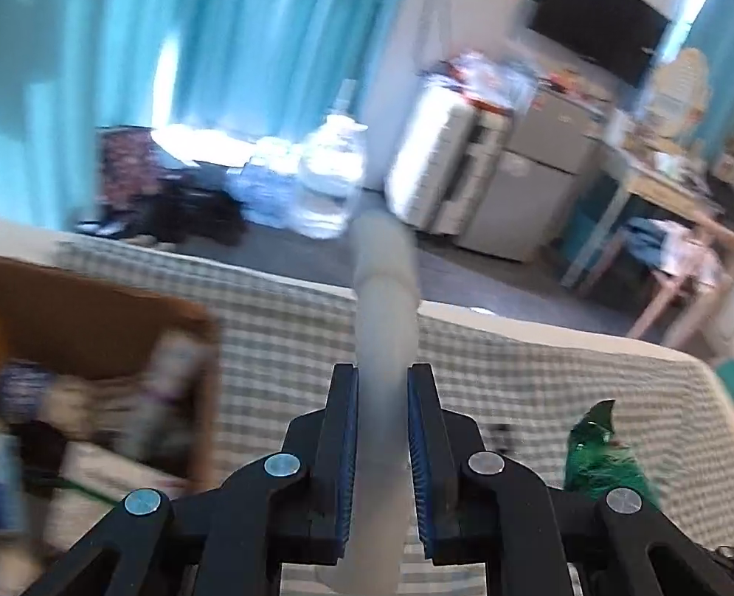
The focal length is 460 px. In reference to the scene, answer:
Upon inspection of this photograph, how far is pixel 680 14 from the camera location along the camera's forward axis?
155.7 centimetres

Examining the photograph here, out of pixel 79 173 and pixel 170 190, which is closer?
pixel 79 173

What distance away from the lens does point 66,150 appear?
100.7 cm

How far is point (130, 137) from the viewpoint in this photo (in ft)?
4.700

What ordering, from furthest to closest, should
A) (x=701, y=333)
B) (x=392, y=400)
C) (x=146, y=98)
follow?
(x=701, y=333)
(x=146, y=98)
(x=392, y=400)

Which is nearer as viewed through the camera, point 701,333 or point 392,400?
point 392,400

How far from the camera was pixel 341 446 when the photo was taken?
90mm

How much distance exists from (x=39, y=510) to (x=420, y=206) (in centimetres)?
172.9

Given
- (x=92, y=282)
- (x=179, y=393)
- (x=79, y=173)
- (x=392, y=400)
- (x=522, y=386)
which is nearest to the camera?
(x=392, y=400)

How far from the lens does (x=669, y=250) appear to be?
5.089ft

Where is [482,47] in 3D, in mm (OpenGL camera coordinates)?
(503, 1090, -1732)

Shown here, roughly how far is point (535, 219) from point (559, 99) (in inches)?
21.96

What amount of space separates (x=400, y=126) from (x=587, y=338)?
1.548 m

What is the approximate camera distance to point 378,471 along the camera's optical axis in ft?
0.390

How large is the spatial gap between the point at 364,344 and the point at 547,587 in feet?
0.296

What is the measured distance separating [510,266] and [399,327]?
2.002m

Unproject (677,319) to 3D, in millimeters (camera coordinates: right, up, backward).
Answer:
(1409, -123, -1726)

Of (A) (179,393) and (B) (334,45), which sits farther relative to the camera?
(B) (334,45)

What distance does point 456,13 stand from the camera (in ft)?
5.355

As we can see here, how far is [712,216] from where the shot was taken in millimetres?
1741

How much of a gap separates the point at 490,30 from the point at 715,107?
4.704 feet

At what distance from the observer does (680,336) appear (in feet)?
5.682

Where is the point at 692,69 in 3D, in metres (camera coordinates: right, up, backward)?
(1.672, 1.136, -1.669)
